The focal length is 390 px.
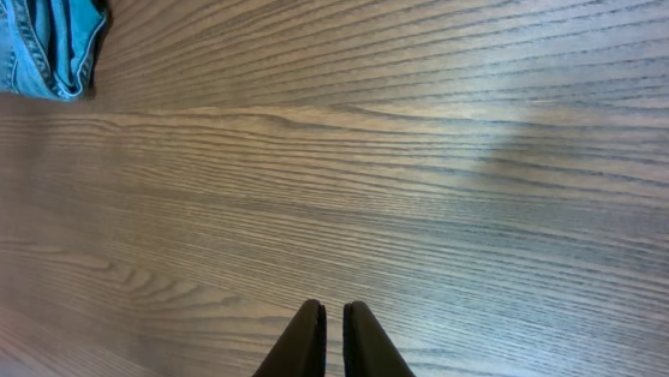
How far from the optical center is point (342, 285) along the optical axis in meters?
0.293

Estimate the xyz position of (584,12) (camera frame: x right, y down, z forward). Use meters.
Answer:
(0.125, -0.088, 0.191)

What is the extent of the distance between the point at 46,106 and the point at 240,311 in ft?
1.044

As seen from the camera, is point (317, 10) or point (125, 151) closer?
point (317, 10)

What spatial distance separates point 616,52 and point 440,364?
21.5 cm

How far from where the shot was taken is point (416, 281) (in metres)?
0.265

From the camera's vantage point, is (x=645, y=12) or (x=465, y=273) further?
(x=465, y=273)

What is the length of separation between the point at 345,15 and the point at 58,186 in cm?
39.7

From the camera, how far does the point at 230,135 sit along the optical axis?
0.312 meters

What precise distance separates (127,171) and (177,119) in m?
0.092

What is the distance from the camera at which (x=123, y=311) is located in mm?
438

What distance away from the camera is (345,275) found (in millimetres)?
291

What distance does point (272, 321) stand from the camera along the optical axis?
1.097 feet

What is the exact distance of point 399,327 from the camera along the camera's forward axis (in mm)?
279

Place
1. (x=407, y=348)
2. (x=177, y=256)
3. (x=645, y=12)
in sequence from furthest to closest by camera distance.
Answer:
(x=177, y=256) → (x=407, y=348) → (x=645, y=12)

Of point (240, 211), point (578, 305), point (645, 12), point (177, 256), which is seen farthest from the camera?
point (177, 256)

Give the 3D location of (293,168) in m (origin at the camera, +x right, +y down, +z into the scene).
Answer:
(-0.030, -0.015, 0.291)

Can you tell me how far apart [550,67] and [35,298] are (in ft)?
2.145

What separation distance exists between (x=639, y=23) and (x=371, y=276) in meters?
0.209

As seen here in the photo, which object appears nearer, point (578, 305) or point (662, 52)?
point (662, 52)

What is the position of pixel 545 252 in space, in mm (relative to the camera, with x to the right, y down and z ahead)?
(121, 37, 224)

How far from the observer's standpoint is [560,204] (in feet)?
0.707

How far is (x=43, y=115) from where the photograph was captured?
43.0 centimetres
